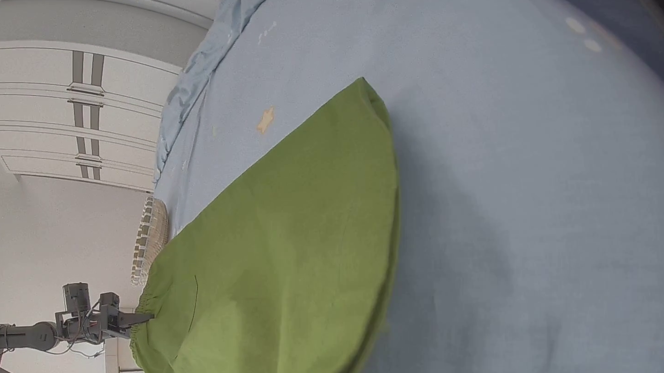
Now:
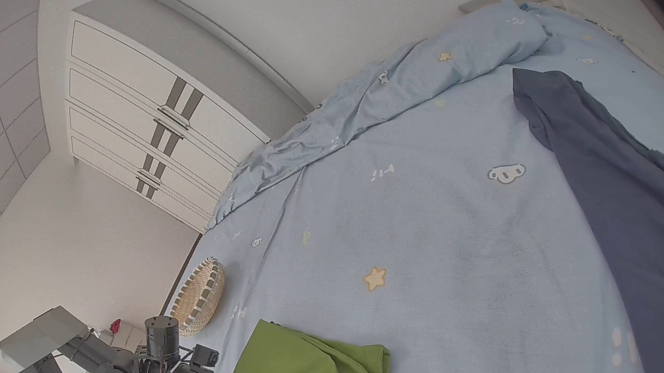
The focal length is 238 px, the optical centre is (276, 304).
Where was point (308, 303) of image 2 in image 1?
[219, 184]
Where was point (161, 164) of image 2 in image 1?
[94, 141]
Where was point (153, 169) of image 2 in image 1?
[88, 148]
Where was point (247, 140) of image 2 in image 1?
[164, 80]
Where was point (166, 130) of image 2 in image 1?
[84, 106]
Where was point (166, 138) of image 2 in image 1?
[87, 113]
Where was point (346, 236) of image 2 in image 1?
[241, 103]
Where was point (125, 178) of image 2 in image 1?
[68, 170]
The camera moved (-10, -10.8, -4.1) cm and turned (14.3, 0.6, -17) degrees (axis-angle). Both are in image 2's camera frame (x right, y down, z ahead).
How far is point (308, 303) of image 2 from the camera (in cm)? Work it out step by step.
Same point in image 1: (219, 184)
Lens distortion: too large to triangulate
Estimated depth ≈ 40.2 cm
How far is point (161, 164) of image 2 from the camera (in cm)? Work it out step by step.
Same point in image 1: (94, 141)
Lens distortion: too large to triangulate
Estimated depth ≈ 165.7 cm
